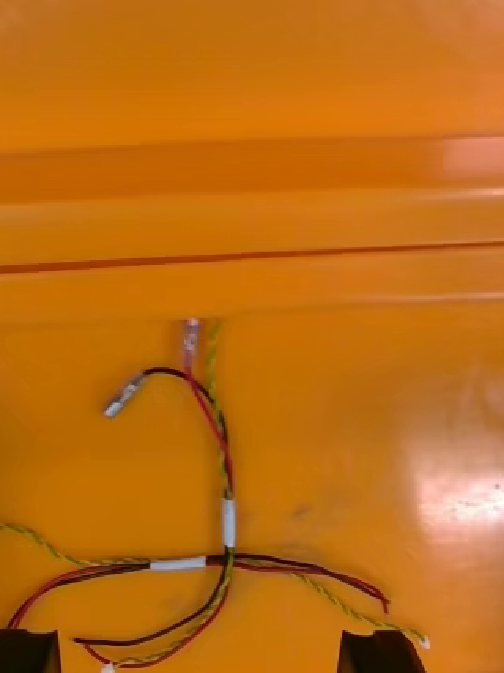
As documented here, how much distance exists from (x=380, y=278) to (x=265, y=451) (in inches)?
4.44

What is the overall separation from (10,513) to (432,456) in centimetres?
17.5

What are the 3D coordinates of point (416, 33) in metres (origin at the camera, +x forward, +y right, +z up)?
(0.198, 0.051, 0.094)

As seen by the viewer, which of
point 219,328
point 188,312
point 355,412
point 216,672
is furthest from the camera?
point 216,672

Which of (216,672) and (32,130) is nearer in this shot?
(32,130)

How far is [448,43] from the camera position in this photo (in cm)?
20.0

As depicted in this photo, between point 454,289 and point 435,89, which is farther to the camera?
point 435,89

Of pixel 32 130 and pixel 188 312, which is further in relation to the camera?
pixel 32 130

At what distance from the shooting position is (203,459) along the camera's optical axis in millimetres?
248

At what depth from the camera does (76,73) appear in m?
0.19

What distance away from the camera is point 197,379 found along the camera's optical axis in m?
0.23

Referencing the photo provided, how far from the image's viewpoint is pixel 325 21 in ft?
0.63

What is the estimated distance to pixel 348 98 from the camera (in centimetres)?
20.2

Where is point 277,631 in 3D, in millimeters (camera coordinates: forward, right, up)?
(288, 12, -137)

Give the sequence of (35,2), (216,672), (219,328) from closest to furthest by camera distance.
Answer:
(35,2) < (219,328) < (216,672)

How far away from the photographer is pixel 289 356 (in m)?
0.23

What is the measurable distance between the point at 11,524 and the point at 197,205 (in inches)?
6.80

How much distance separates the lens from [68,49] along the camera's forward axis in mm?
186

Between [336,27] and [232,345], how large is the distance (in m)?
0.11

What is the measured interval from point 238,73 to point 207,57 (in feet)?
0.04

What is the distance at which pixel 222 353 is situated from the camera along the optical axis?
0.759ft

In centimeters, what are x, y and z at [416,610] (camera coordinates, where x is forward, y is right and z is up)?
(29.3, 7.6, -12.8)

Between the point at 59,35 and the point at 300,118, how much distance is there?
3.10 inches
